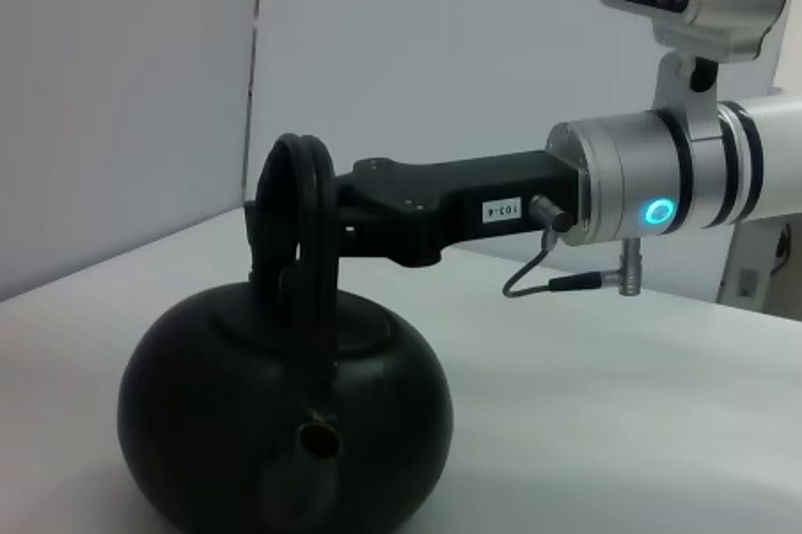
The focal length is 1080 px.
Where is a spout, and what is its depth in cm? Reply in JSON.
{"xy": [298, 478], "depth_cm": 37.9}
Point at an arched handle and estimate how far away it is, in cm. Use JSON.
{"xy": [291, 217], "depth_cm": 40.4}
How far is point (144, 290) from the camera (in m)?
0.69
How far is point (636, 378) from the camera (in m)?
0.65
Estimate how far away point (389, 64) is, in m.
0.84
